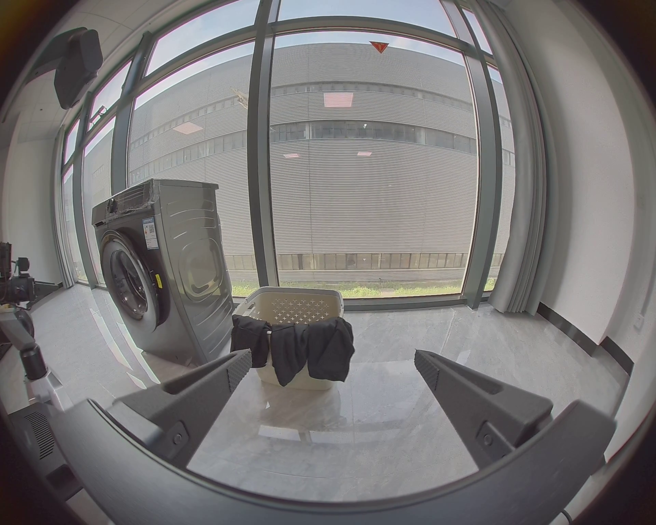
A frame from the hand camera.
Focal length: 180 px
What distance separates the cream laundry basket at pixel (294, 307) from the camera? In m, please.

0.776m

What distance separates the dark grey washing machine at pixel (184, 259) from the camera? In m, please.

0.579m

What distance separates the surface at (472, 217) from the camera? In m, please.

1.037m

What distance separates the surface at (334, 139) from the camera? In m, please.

0.915m

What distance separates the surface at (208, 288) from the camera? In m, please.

0.730m

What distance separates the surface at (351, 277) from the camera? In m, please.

1.189m

